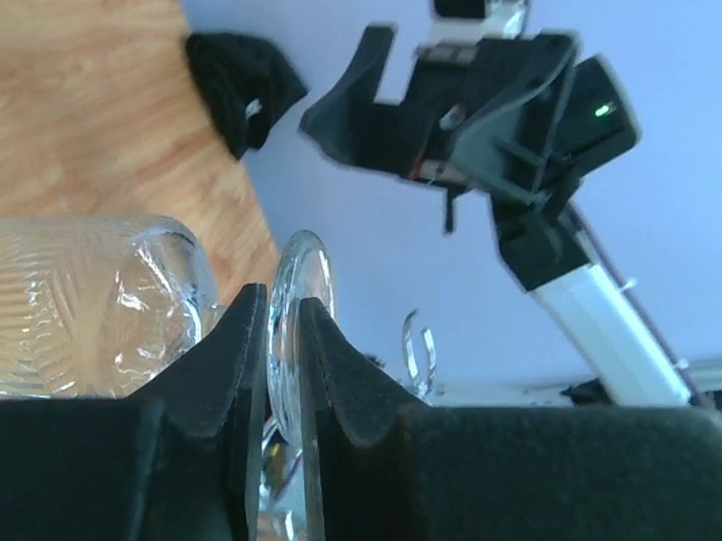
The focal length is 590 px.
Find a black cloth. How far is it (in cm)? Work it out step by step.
Pixel: (243, 75)
Endpoints: (217, 33), (272, 127)
Apparent span = √((272 - 217)² + (127 - 33)²) = 109 px
Real span ≈ 13.6 cm
Depth = focal length · real span / apparent span = 590 · 13.6 / 109 = 73.6 cm
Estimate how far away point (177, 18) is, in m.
0.730
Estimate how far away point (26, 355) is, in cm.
14.0
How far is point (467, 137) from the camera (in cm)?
29.2
